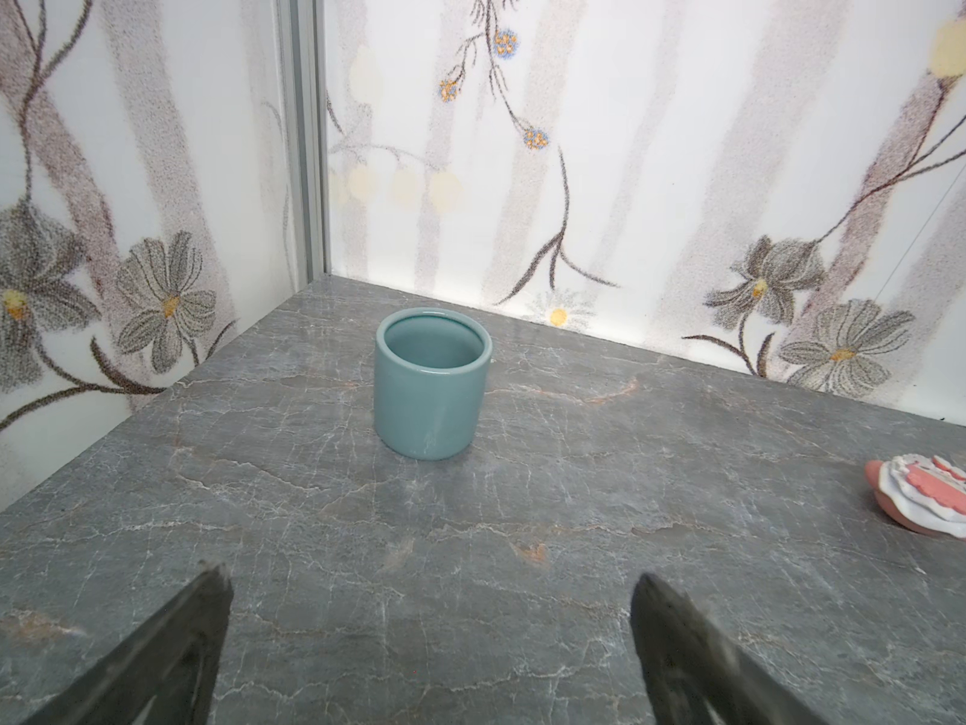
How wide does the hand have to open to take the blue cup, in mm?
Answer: around 71 mm
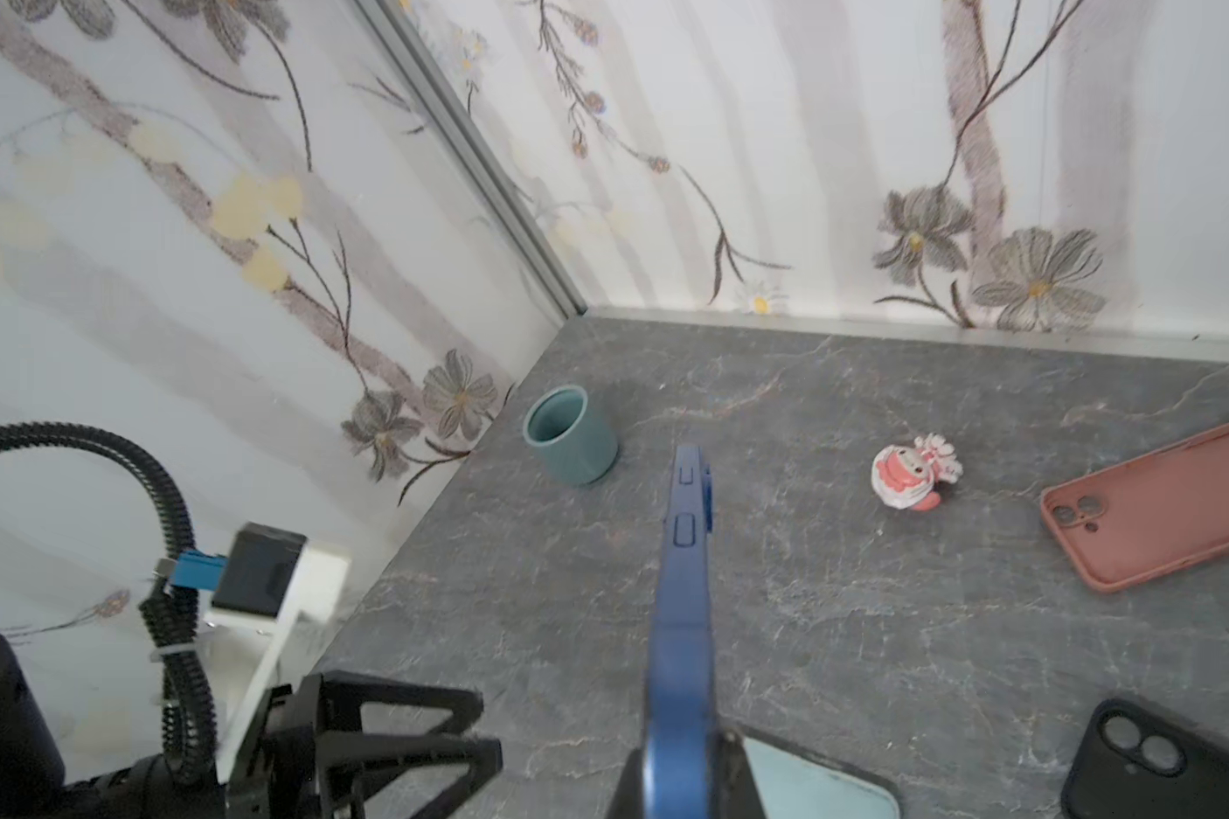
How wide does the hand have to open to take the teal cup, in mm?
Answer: around 105 mm
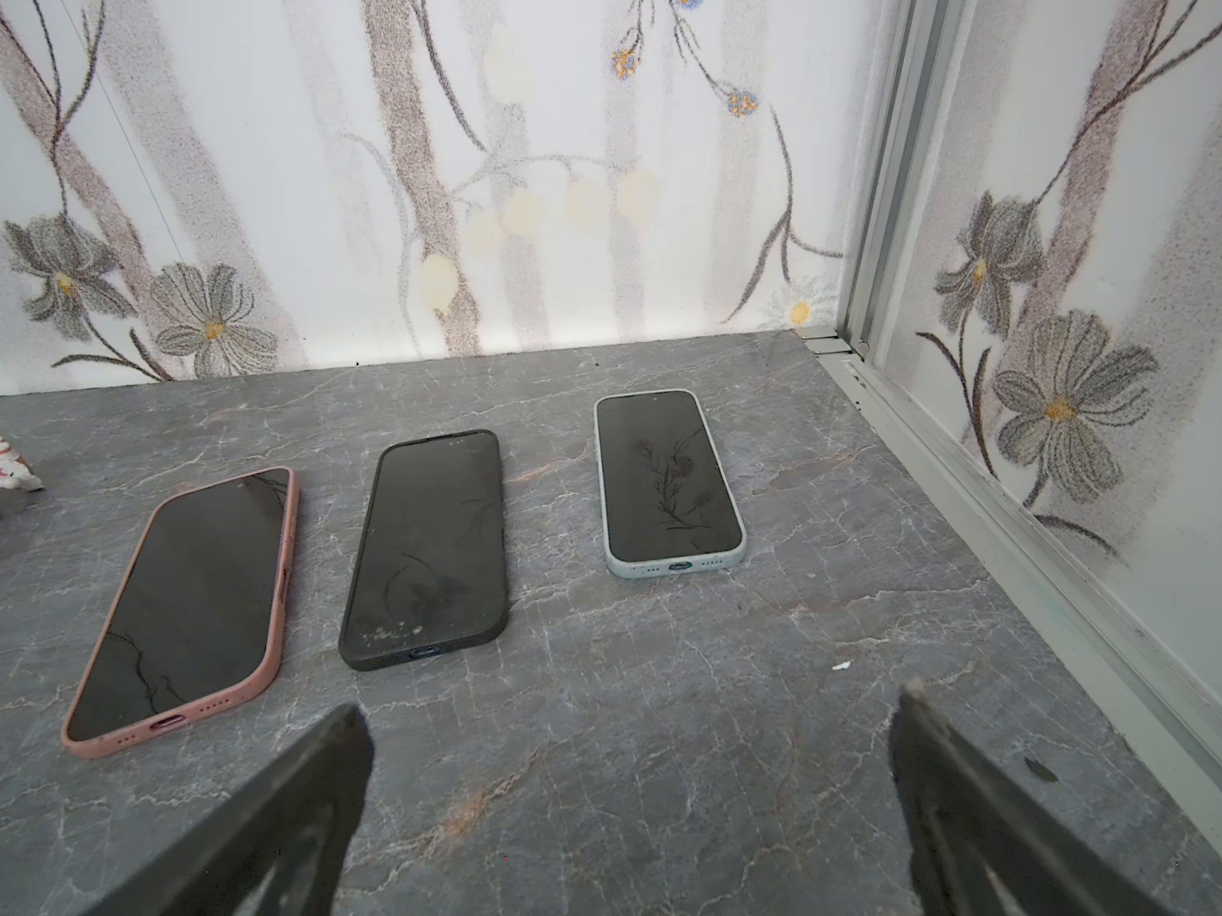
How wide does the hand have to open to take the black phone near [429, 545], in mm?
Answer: around 78 mm
